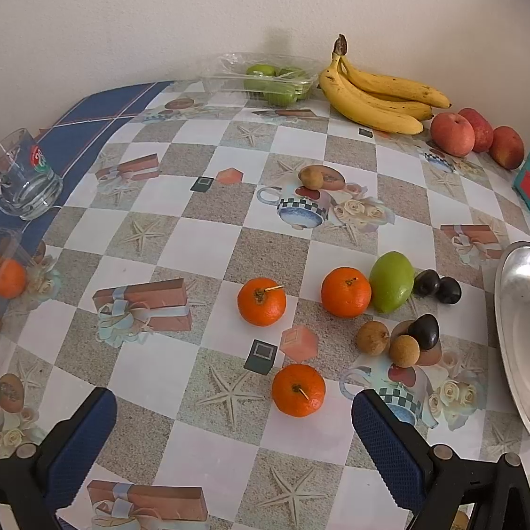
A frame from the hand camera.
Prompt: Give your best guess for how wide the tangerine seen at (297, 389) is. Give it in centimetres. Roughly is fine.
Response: I'd put it at 4 cm.

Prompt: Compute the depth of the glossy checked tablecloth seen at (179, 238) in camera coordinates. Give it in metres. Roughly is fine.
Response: It's 0.27 m away.

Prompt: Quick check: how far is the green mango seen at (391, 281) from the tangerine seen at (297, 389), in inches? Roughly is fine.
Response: Approximately 4 in.

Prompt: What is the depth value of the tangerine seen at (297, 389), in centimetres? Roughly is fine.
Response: Roughly 18 cm.

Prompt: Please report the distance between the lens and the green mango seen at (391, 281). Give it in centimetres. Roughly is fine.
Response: Close to 20 cm.

